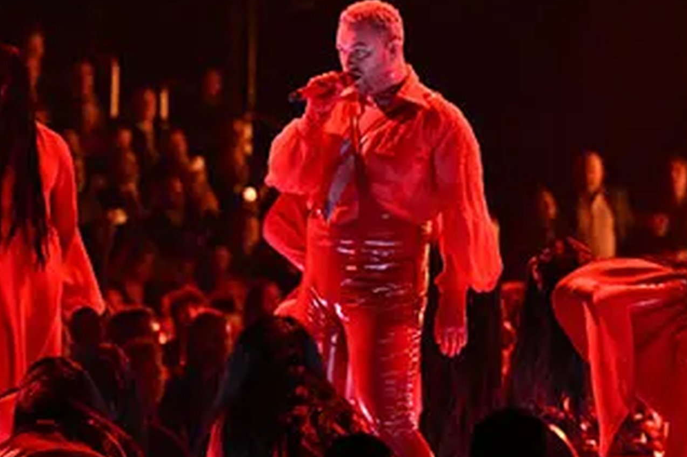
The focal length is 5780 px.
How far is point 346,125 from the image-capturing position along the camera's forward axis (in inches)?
796

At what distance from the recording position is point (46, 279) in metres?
20.1

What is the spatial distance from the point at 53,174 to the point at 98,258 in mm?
14887

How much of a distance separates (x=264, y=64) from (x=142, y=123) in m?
4.27

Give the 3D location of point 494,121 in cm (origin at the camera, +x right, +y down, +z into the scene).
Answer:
(110, -78, 4226)

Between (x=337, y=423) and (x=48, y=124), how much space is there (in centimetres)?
2403

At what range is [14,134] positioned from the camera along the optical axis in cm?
1979

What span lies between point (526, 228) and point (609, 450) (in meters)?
19.9

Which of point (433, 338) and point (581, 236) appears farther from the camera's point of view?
point (581, 236)

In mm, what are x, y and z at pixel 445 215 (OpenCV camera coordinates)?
(356, -46, 20134)

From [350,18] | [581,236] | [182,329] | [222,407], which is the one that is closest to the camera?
[222,407]

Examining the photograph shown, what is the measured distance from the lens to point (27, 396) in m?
15.3

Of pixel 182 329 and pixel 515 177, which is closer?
pixel 182 329

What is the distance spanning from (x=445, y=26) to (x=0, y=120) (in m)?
23.0

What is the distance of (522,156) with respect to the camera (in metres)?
42.6

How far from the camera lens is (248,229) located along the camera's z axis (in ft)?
124

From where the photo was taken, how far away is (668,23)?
42002 millimetres

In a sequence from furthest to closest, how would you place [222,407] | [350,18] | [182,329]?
[182,329]
[350,18]
[222,407]

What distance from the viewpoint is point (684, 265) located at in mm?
19962

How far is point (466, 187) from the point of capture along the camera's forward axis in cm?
2002

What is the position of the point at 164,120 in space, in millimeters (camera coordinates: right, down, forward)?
(-1271, -764, 40953)

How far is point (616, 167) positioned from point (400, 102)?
22805 millimetres

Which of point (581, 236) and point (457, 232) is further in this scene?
point (581, 236)
